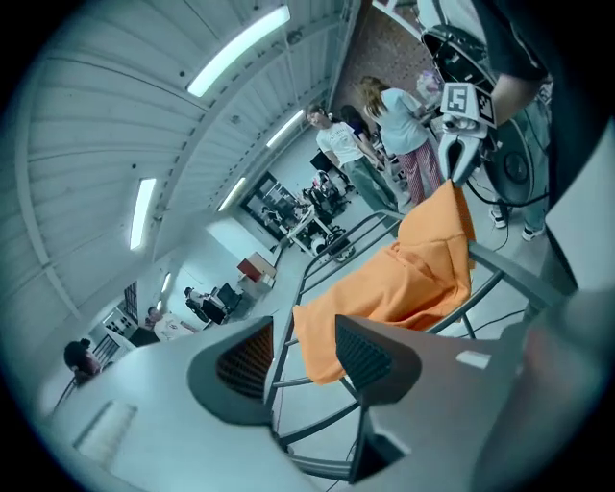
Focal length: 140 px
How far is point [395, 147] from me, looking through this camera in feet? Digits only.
3.9
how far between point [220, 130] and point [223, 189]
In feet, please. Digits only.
6.6
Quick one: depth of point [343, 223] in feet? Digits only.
10.3
